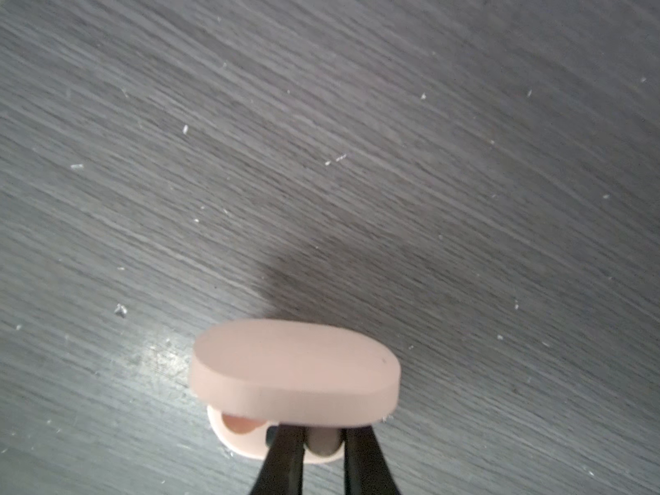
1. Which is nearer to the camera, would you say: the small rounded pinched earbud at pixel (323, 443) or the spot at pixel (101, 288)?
small rounded pinched earbud at pixel (323, 443)
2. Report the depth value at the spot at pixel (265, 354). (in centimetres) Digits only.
7.3
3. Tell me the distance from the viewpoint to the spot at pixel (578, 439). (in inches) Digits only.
5.1
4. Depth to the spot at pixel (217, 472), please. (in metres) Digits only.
0.117
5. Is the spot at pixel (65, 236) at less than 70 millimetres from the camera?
No.
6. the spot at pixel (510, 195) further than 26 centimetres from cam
No.
